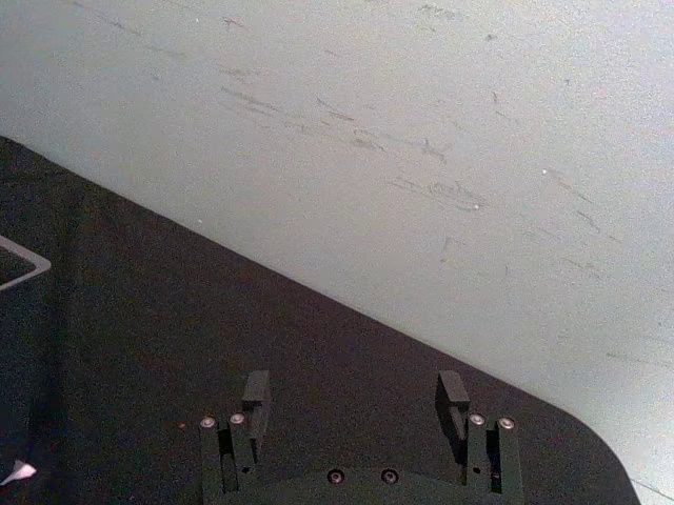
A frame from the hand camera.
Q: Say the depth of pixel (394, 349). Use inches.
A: Roughly 16.0 in.
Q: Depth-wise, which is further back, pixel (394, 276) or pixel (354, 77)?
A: Pixel (394, 276).
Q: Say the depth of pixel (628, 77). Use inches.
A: Roughly 12.6 in.
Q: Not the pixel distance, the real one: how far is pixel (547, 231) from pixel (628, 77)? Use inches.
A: Roughly 5.3 in.
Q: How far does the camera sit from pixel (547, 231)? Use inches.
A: Roughly 14.8 in.
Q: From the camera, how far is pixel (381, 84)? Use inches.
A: Roughly 14.6 in.
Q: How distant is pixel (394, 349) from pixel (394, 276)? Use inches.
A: Roughly 3.0 in.
